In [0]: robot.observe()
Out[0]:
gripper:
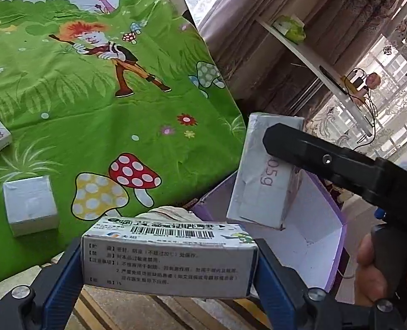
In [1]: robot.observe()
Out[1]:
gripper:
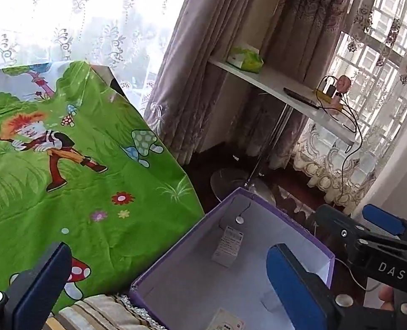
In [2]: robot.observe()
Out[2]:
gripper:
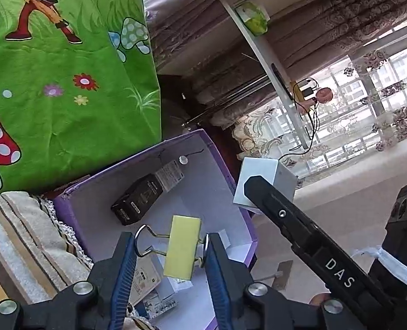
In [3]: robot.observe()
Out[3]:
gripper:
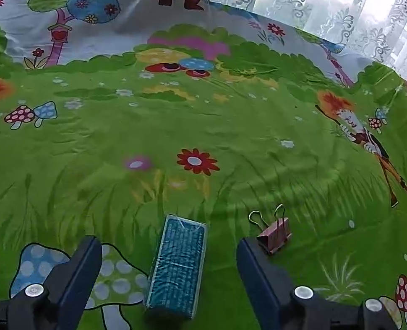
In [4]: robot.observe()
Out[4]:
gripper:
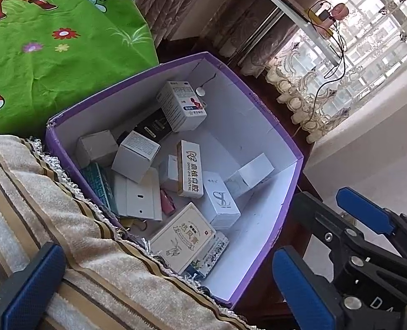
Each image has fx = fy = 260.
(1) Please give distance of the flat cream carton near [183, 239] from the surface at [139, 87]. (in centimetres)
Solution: 19.3cm
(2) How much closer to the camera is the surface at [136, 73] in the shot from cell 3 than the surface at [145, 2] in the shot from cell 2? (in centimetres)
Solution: 54.2cm
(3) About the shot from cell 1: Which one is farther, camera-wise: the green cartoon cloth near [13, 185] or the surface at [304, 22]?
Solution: The surface at [304, 22]
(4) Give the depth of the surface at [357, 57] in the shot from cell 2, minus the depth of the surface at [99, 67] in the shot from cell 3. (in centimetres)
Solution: 97.7cm
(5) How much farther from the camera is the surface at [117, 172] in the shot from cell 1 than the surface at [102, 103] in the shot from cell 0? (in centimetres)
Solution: 9.4cm
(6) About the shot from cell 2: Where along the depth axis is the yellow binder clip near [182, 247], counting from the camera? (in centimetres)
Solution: 12.1cm
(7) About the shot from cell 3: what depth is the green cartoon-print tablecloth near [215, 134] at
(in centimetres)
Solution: 28.6cm
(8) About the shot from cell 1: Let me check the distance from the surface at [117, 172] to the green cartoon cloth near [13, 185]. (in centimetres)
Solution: 18.0cm
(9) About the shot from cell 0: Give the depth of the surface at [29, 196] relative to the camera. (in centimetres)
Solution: 17.7cm
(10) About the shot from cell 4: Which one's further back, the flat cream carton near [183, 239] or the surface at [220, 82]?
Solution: The surface at [220, 82]
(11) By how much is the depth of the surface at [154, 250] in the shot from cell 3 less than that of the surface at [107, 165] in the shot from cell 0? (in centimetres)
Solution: 9.5cm
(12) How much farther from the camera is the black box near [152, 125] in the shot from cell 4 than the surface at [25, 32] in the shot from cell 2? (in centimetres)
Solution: 13.0cm
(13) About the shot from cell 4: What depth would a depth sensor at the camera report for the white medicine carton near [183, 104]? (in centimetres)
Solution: 35.4cm
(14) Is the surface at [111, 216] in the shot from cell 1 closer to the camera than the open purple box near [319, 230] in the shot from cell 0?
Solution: Yes
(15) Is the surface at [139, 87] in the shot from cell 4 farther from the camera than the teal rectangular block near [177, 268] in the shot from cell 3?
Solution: Yes
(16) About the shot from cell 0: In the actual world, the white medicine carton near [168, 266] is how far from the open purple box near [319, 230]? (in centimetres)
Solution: 53.1cm
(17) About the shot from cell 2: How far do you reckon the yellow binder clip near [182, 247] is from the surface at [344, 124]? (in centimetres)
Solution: 169.2cm
